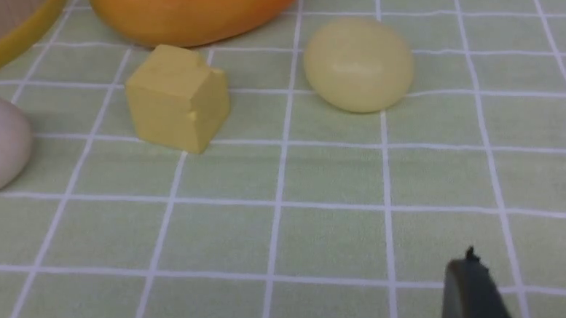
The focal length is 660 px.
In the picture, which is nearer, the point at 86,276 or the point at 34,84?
the point at 86,276

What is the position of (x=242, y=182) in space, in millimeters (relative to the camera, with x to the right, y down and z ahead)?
(-18, 11, 304)

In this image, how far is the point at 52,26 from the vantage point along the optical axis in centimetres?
40.4

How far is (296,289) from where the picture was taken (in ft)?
0.855

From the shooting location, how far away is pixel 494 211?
0.937 ft

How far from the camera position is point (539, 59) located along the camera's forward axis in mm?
362

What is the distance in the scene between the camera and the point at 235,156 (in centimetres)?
31.6

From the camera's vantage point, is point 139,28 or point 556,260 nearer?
point 556,260

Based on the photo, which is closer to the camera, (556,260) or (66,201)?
(556,260)

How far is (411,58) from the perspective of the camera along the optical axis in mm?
332

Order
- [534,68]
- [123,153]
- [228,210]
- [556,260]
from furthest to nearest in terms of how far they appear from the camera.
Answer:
[534,68] > [123,153] > [228,210] > [556,260]

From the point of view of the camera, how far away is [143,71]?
30.7 cm

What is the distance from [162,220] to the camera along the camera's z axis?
289mm

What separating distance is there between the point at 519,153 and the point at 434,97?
0.054 metres

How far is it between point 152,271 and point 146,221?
2.8 centimetres

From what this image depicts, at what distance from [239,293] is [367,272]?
0.170ft

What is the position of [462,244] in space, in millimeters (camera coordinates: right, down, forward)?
(74, 35, 273)

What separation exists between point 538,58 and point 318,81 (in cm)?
12.8

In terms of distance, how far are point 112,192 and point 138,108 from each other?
41 millimetres

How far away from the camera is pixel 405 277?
0.862 feet

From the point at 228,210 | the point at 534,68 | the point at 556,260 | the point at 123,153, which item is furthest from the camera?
the point at 534,68

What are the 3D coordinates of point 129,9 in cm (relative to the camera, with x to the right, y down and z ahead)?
(-8.2, -8.0, 35.3)

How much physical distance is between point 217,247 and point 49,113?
130mm
